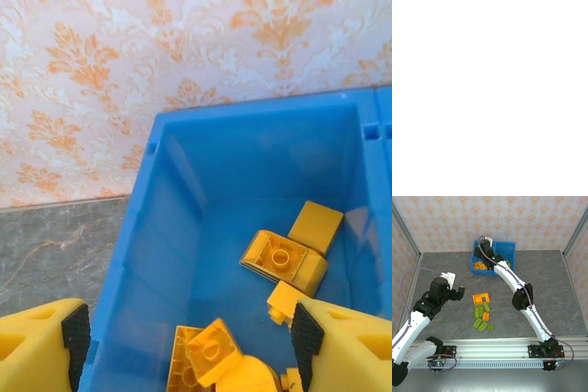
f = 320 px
**Gripper fingertips — closer to the divider seen at (378, 204) or the orange bricks seen at (284, 260)?**
The divider.

